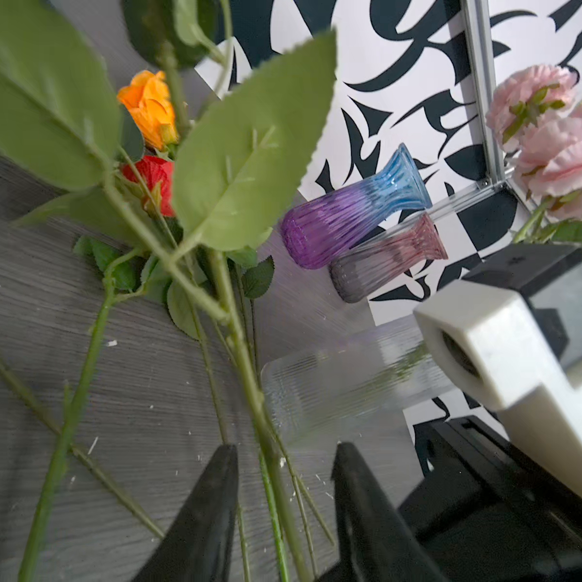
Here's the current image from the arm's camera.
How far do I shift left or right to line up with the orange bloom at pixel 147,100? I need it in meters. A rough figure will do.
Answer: Looks like 0.12 m to the left.
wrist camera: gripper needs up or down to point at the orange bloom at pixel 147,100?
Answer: It has to go up to point at the orange bloom at pixel 147,100.
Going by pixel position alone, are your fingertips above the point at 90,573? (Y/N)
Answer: Y.
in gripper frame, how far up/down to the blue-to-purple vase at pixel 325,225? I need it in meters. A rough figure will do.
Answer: In the tool frame, the vertical correction needed to align with the blue-to-purple vase at pixel 325,225 is 0.07 m down.
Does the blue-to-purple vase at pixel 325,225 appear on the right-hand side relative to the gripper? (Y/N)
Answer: Y.
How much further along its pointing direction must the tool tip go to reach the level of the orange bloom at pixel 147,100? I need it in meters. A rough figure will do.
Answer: 0.26 m ahead.
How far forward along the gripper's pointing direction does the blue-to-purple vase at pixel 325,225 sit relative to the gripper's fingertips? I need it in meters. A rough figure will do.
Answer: Still 0.43 m.
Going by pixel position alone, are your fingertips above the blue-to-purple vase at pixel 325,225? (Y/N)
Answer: N.
